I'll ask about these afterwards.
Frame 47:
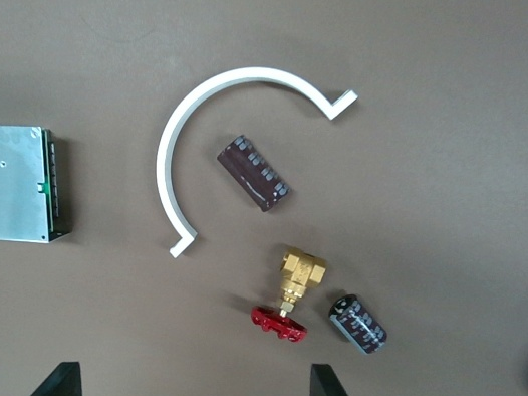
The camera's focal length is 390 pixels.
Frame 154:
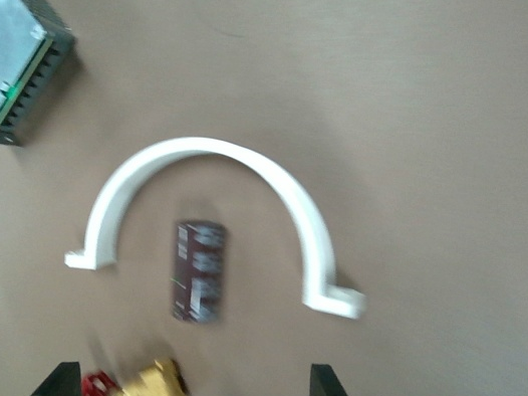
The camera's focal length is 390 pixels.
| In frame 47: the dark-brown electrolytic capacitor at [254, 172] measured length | 61 mm |
